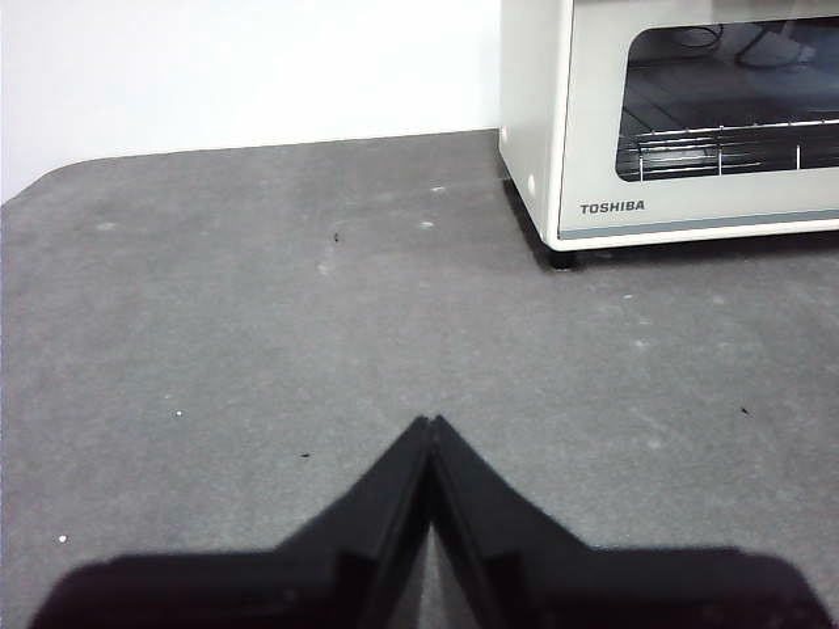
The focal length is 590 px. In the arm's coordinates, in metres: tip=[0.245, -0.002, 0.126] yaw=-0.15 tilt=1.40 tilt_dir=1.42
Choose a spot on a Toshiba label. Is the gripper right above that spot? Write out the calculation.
Toshiba label: at (612, 209)
Where the gripper would land: below the image
Error right in the image ≈ 0.116 m
Error up in the image ≈ 0.272 m
Image right, in the arm's axes = (cos(yaw), sin(yaw)) = (cos(-0.15), sin(-0.15)) = (0.989, -0.149)
Image up, in the arm's axes = (-sin(yaw), cos(yaw)) = (0.149, 0.989)
Move = error right × image right + error up × image up = 0.116 × (0.989, -0.149) + 0.272 × (0.149, 0.989) = (0.155, 0.252) m
Goal = tip + move = (0.245, -0.002) + (0.155, 0.252) = (0.400, 0.250) m
Distance to move = √(0.155² + 0.252²) = 0.296 m
Lined up (within 0.02 m)? 0.296 ≥ 0.02, so no
